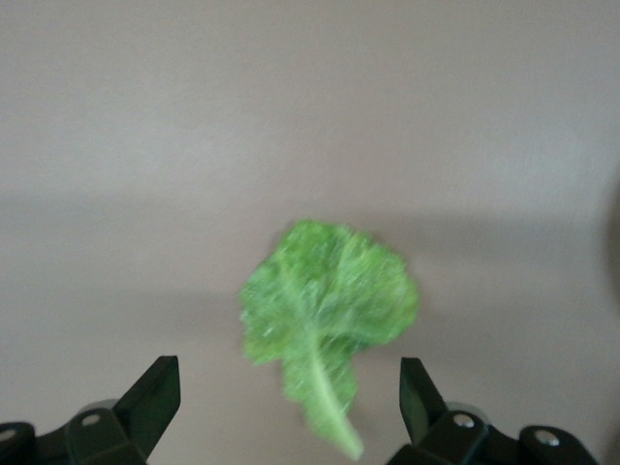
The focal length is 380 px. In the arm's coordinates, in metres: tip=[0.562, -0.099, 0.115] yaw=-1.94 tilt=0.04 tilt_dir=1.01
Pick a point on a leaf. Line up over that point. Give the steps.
Leaf: at (332, 295)
Going straight down, the gripper lands at: (304, 309)
Offset right in the picture ~ 0.021 m
Offset up in the picture ~ 0.010 m
Picture right, in the arm's axes = (cos(yaw), sin(yaw)) = (cos(-1.94), sin(-1.94)) = (-0.361, -0.933)
Picture up, in the arm's axes = (-sin(yaw), cos(yaw)) = (0.933, -0.361)
Move = offset right * picture right + offset up * picture up = 0.021 * (-0.361, -0.933) + 0.010 * (0.933, -0.361) = (0.002, -0.023) m
Goal = tip + move = (0.562, -0.099) + (0.002, -0.023) = (0.564, -0.122) m
Length of the move = sqrt(0.002**2 + (-0.023)**2) = 0.023 m
Lined up already (within 0.02 m)? 0.023 >= 0.02, so no
